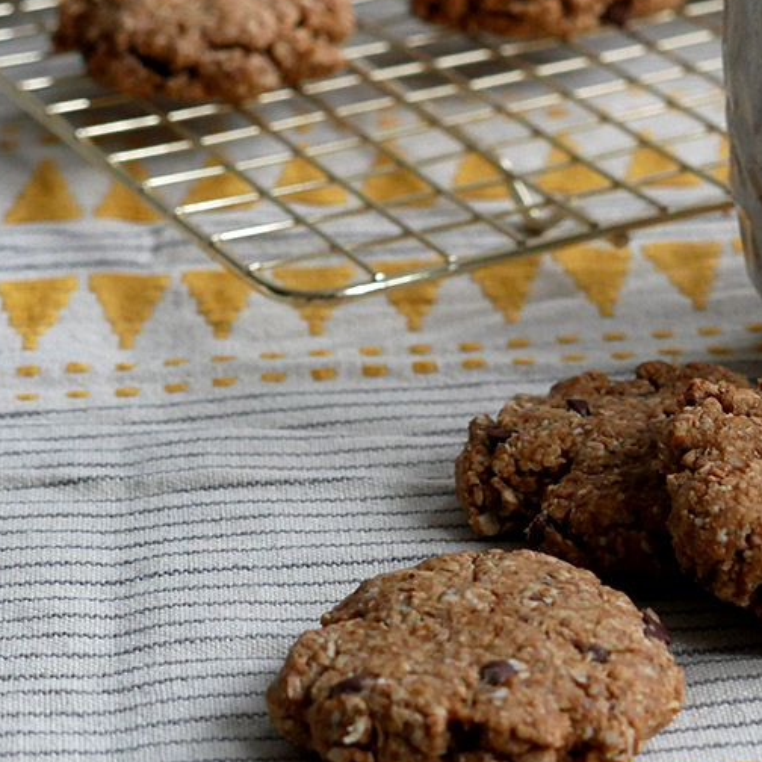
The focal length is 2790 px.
Where along the depth axis is the chocolate chip cookie at pixel [478, 681], counting from the camera?
(A) 203 mm
(B) 50 mm
(C) 101 mm
(D) 409 mm

D

From the camera, how far is the point at [581, 278]?
(A) 557 mm
(B) 1062 mm

A

Where along the depth axis is the point at [65, 313], counting from the camera?
(A) 537 mm
(B) 883 mm

A

Camera-to-point at [732, 454] range?
(A) 289 mm
(B) 665 mm
(C) 191 mm
(D) 439 mm

D

Checking: how far is the point at [522, 304] from my camera right now?
(A) 275 mm
(B) 547 mm
(C) 388 mm

B

